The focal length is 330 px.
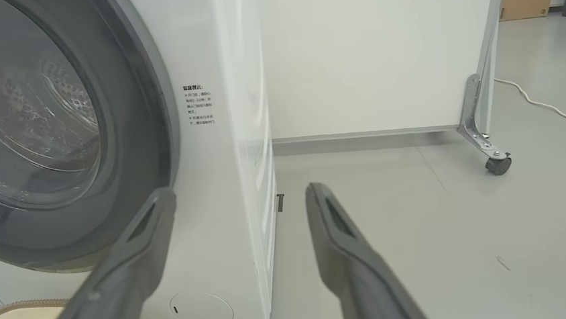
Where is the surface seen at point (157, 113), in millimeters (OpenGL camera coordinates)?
(-123, 45, -311)

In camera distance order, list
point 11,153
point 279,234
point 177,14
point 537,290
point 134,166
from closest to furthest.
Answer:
point 177,14 → point 134,166 → point 11,153 → point 537,290 → point 279,234

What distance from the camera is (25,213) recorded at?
0.419 meters

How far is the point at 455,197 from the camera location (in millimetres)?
883

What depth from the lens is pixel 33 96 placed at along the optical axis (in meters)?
0.375

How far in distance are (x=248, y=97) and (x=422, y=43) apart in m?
0.692

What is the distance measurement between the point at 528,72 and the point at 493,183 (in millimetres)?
1048

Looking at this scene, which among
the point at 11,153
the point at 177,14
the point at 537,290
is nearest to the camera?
the point at 177,14

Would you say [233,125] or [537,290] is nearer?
[233,125]

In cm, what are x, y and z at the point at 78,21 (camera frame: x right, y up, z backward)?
(-18.5, 12.5, -27.3)

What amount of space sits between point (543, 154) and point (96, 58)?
3.831ft

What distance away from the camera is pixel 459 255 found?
2.347 feet

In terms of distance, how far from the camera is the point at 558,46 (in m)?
1.961

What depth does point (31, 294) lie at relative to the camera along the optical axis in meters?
0.531

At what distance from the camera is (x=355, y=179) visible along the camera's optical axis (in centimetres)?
97.8

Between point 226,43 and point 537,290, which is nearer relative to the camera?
point 226,43

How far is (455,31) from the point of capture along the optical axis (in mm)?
927

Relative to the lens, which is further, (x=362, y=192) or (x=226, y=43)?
(x=362, y=192)

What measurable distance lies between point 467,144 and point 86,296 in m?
1.199

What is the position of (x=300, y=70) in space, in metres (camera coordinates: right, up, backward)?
(0.048, 0.258, -0.965)

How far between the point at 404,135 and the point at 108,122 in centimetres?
102.9

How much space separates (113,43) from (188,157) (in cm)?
15.0

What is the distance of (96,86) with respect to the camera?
31.5 cm
